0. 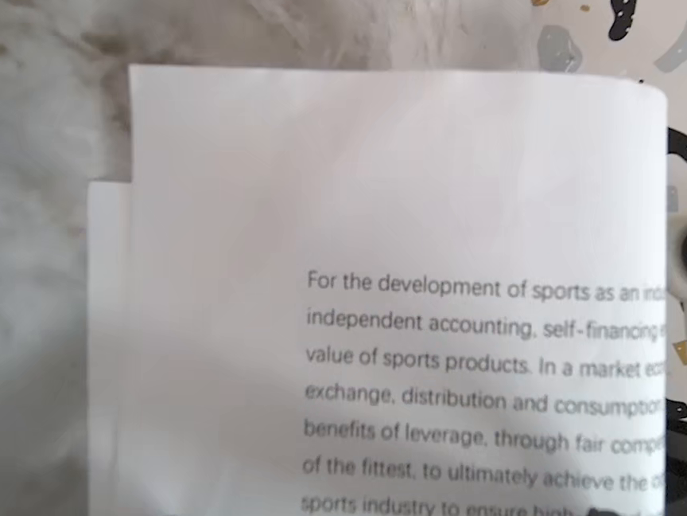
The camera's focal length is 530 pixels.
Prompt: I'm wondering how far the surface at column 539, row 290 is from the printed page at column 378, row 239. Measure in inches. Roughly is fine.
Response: A straight line from the printed page at column 378, row 239 to the surface at column 539, row 290 would be 1 inch long.

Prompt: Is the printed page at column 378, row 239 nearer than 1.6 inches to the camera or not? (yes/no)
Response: No

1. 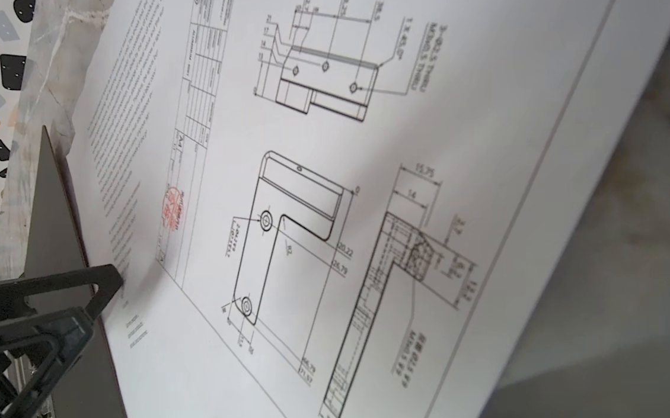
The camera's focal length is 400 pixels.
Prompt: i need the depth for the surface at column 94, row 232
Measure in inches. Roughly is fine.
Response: The camera depth at the surface at column 94, row 232 is 11 inches.

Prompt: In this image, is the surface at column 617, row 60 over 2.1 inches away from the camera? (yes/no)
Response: Yes

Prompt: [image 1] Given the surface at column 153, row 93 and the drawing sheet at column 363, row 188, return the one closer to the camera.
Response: Checking the surface at column 153, row 93 against the drawing sheet at column 363, row 188, the one with less depth is the drawing sheet at column 363, row 188.

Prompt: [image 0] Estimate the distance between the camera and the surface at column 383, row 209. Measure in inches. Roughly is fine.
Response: The surface at column 383, row 209 has a depth from the camera of 4 inches.

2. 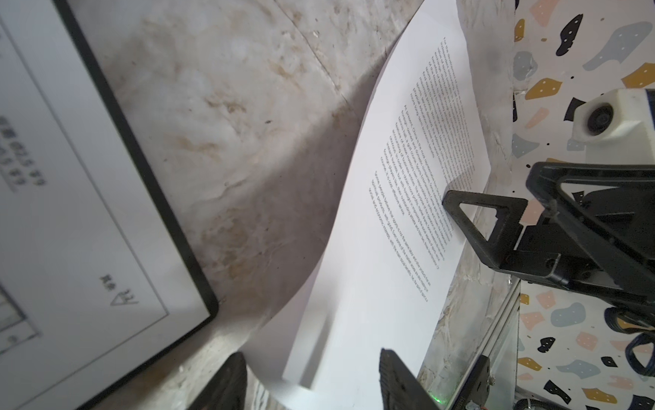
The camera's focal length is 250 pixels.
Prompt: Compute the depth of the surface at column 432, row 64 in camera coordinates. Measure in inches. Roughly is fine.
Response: The camera sees the surface at column 432, row 64 at a depth of 9 inches.

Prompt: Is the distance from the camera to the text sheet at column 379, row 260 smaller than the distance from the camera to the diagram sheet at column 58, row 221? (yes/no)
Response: No

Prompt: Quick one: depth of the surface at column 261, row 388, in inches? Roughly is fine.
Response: The image puts the surface at column 261, row 388 at a depth of 5 inches.

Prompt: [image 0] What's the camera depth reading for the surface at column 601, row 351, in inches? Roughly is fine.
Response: Measured from the camera, the surface at column 601, row 351 is 3 inches away.

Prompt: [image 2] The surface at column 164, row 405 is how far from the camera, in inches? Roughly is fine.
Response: The z-distance from the camera to the surface at column 164, row 405 is 3 inches.

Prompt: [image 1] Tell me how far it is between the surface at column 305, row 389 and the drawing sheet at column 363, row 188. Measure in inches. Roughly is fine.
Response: The segment joining the surface at column 305, row 389 and the drawing sheet at column 363, row 188 has a length of 3 inches.

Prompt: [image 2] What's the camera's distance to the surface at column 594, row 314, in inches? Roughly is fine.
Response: From where the picture was taken, the surface at column 594, row 314 is about 18 inches away.

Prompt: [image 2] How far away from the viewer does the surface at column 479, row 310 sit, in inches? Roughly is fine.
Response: The z-distance from the camera to the surface at column 479, row 310 is 14 inches.

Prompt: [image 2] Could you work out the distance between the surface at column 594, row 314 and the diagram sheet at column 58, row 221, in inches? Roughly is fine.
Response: The straight-line distance between the surface at column 594, row 314 and the diagram sheet at column 58, row 221 is 27 inches.

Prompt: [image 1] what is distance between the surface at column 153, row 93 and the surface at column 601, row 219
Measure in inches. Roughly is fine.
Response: The vector from the surface at column 153, row 93 to the surface at column 601, row 219 has a length of 8 inches.

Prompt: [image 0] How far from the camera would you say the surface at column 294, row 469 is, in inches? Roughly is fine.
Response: The surface at column 294, row 469 appears at a camera distance of 4 inches.

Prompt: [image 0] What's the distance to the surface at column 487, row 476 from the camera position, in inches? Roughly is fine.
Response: The surface at column 487, row 476 appears at a camera distance of 4 inches.

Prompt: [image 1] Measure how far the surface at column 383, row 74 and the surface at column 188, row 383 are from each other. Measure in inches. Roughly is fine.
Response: A straight line from the surface at column 383, row 74 to the surface at column 188, row 383 would be 6 inches long.

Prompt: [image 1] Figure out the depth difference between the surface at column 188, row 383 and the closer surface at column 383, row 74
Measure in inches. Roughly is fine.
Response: From the viewpoint, the surface at column 188, row 383 is farther than the surface at column 383, row 74 by approximately 3 inches.

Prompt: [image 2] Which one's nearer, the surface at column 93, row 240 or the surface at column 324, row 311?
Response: Comparing how far the surface at column 93, row 240 and the surface at column 324, row 311 are from the camera, the nearer is the surface at column 93, row 240.

